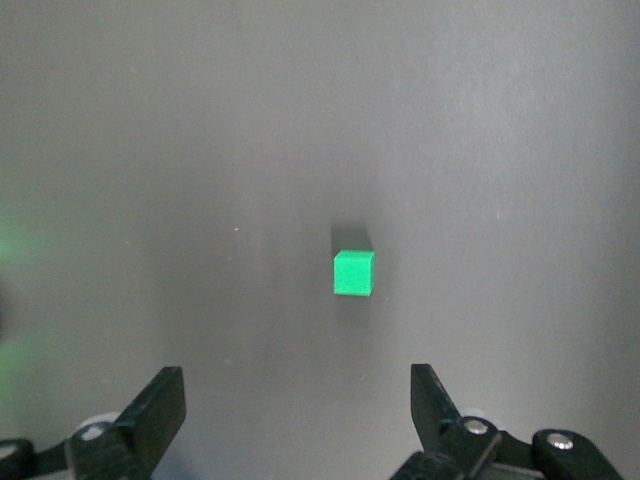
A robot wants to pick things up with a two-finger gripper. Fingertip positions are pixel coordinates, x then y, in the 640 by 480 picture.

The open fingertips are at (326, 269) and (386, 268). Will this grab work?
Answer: Yes

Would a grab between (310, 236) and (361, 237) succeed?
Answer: No

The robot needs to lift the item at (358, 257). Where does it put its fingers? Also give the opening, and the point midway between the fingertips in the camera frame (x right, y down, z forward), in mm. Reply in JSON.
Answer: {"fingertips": [[329, 268], [383, 271]], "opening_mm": 56, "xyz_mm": [34, 26, 401]}

